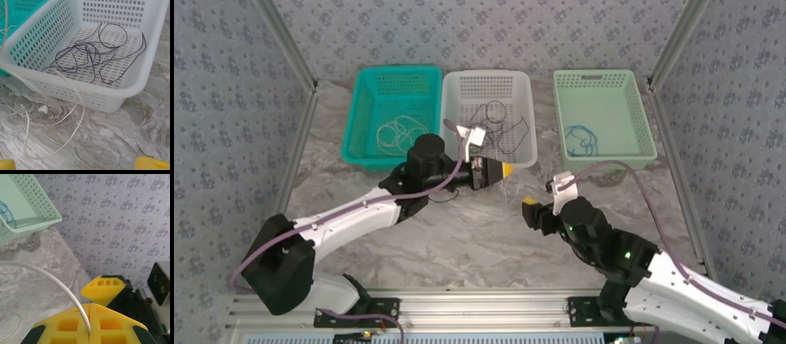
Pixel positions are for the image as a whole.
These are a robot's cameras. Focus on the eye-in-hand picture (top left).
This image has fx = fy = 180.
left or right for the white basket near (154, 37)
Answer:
right
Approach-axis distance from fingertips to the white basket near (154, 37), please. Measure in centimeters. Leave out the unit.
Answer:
24.6
